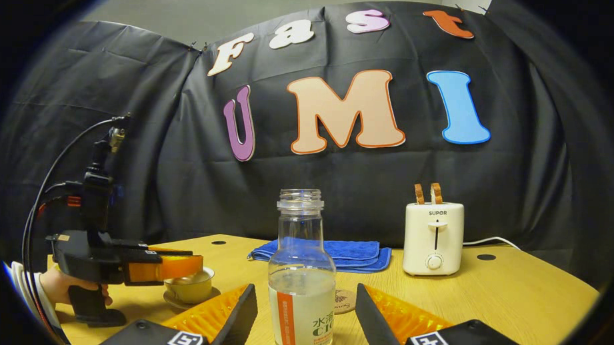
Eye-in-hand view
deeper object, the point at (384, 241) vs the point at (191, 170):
point at (191, 170)
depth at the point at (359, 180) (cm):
63.5
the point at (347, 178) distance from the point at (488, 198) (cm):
46.0
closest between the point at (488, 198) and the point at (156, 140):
point at (488, 198)
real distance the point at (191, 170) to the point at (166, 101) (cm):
49.2
